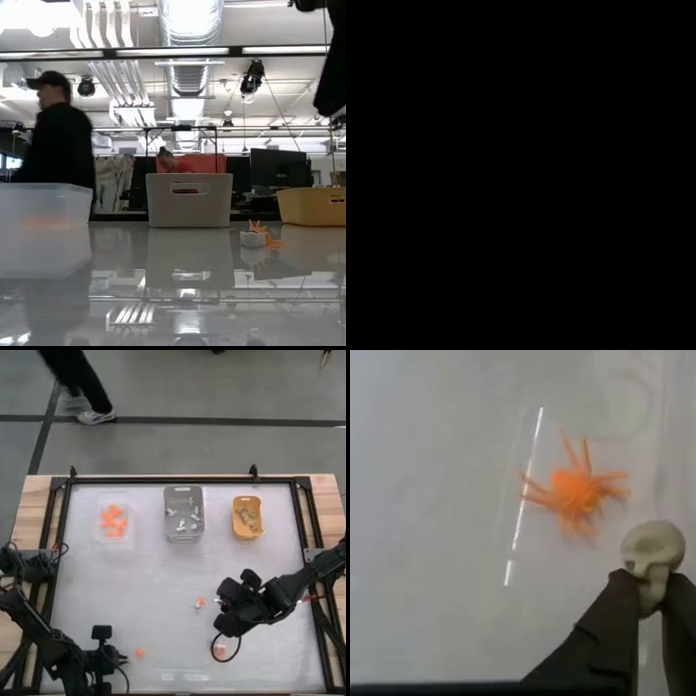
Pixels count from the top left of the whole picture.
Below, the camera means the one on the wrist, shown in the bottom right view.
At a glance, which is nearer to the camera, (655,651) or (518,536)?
(655,651)

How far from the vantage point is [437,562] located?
0.142 m

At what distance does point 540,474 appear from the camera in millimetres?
148

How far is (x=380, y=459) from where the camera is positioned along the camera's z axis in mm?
161

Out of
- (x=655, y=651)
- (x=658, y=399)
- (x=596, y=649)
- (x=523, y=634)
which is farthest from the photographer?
(x=658, y=399)

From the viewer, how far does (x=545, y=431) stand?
15.5 centimetres

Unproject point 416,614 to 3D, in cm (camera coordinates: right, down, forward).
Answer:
(-3.0, 2.7, 13.7)

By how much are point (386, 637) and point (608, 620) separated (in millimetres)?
82

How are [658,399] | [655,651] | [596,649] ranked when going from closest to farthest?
[596,649], [655,651], [658,399]

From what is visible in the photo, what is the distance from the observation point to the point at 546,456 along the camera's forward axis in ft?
0.493

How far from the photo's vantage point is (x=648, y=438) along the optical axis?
14.6cm

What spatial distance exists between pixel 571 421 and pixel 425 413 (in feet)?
0.176

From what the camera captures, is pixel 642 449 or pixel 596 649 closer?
pixel 596 649

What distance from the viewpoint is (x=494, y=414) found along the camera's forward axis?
6.35 inches

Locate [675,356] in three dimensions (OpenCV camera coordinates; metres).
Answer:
(0.059, -0.065, 0.159)

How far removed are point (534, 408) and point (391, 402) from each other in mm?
53

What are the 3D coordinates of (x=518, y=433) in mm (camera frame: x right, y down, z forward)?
(-1, -32, 156)

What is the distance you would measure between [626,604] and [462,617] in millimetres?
64

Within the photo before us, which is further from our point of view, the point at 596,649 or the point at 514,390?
the point at 514,390

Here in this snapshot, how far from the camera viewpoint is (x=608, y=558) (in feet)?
0.433

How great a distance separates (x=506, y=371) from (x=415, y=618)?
9.5cm

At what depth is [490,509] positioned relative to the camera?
146 mm
